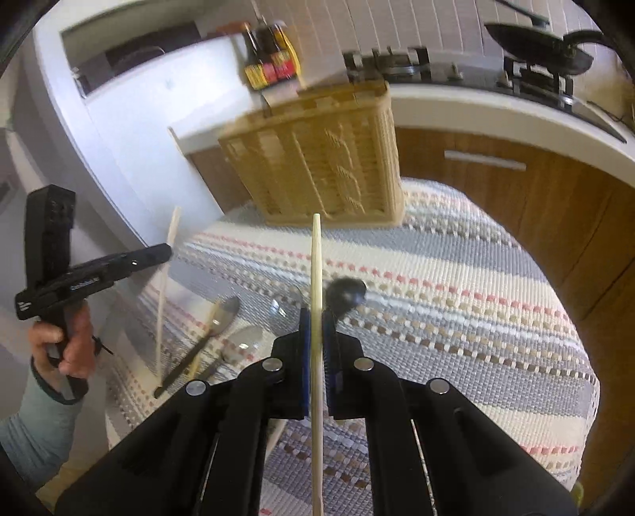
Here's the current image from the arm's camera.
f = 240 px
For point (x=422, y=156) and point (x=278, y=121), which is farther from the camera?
Point (x=422, y=156) is the farther one.
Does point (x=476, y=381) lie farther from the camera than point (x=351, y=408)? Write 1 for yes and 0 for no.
1
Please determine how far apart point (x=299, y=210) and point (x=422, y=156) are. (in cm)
Approximately 23.0 cm.
